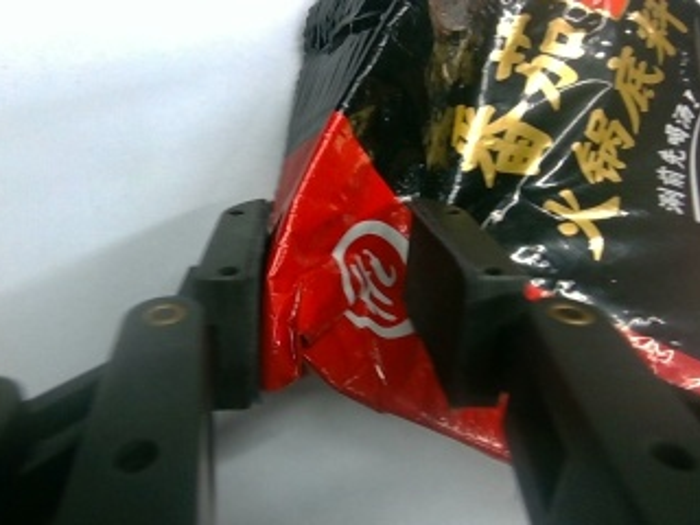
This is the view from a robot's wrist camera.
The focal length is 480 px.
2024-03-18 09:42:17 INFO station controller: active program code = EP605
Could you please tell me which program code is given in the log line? EP605
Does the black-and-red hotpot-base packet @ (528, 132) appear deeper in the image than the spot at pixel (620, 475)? yes
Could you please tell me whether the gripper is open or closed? It is partly open.
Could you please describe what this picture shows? A dark two-fingered gripper is positioned around the red corner of a shiny black-and-red food packet with gold Chinese characters, lying on a white surface.
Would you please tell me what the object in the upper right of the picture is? A packet of hotpot base.
